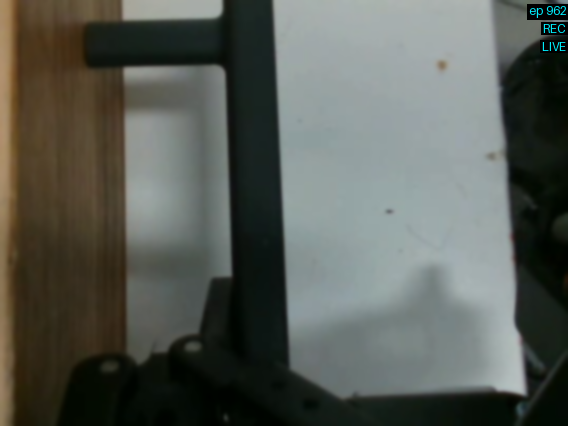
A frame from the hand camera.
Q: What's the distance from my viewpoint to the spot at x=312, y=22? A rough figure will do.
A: Roughly 25 centimeters from the viewpoint.
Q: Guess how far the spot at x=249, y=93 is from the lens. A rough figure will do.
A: The depth is 15 centimeters.
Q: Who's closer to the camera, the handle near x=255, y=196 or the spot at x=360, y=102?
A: The handle near x=255, y=196 sits closer.
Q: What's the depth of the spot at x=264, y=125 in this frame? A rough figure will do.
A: I'd estimate 15 centimeters.
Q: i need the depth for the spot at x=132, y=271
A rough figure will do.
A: 23 centimeters, roughly.
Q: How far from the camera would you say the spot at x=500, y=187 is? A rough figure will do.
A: 25 centimeters or so.
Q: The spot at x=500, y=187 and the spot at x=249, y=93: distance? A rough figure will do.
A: 13 centimeters
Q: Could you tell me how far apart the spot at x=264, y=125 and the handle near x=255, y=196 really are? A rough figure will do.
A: About 2 centimeters.
